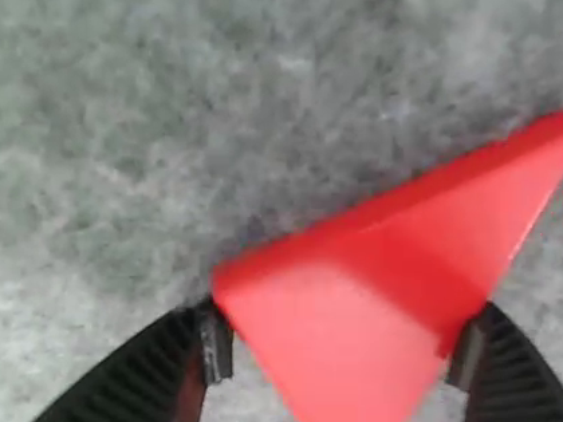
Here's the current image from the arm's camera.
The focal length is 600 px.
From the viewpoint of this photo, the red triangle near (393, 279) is 105 mm away.
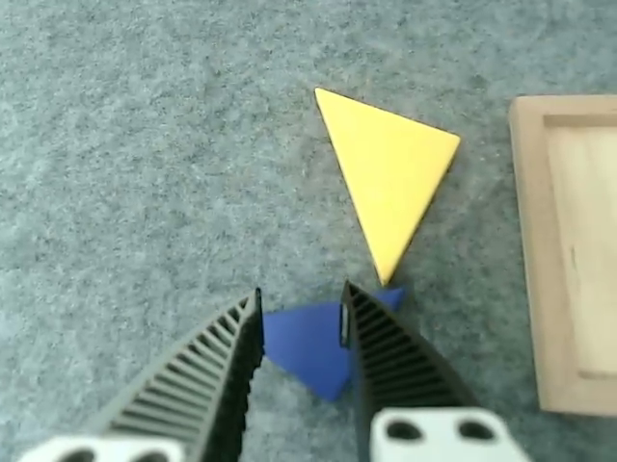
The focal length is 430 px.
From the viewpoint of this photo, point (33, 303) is 174 mm away.
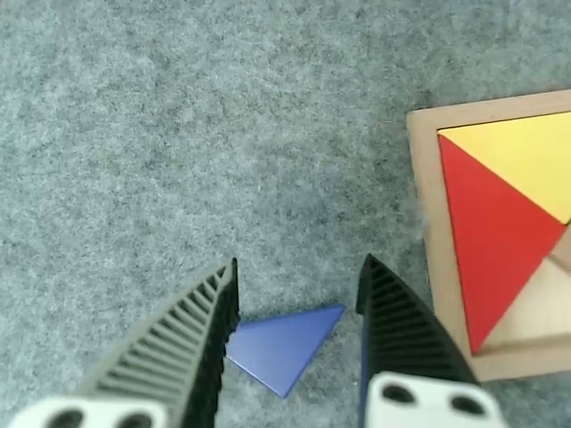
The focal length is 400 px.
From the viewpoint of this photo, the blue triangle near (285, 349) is 179 mm away.
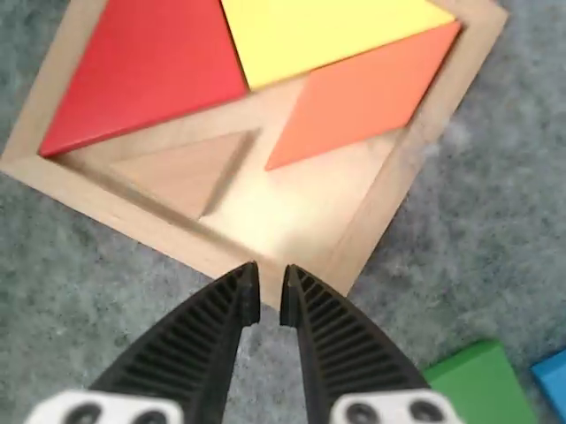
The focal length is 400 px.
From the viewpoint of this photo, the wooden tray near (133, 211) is 136 mm away.
